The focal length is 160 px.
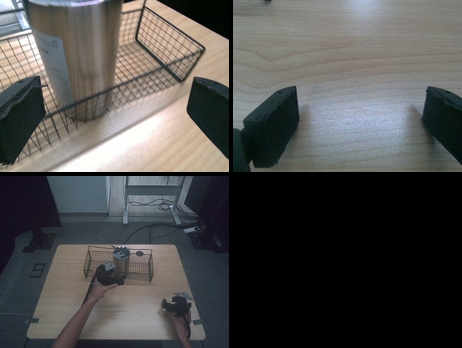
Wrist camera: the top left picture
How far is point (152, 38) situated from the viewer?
1.194 feet

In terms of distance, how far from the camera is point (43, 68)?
28.4cm

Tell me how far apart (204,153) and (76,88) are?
7.31 inches

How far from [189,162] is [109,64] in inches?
6.28

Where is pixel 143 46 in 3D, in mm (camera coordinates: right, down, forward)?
(62, -86, 345)

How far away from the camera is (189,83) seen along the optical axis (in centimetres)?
29.0

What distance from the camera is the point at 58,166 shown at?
0.188 metres

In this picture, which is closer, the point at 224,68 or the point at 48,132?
the point at 48,132

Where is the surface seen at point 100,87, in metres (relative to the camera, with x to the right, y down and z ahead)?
(-0.017, 0.002, 0.185)

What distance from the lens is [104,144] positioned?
20.9 cm

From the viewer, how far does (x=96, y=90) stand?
0.185 meters

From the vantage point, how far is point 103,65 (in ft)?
0.534

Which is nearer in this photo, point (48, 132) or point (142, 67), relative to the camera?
point (48, 132)

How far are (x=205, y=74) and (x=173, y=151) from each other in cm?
17.2

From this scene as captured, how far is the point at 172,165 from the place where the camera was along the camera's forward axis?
0.201 meters

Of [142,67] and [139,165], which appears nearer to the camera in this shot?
[139,165]

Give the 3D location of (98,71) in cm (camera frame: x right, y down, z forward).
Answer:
(-1.7, -1.6, 16.5)

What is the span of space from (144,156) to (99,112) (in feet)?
0.266

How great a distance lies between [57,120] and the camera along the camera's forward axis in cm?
22.4

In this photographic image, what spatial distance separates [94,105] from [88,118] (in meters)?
0.032

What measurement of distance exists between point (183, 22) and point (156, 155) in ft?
1.178
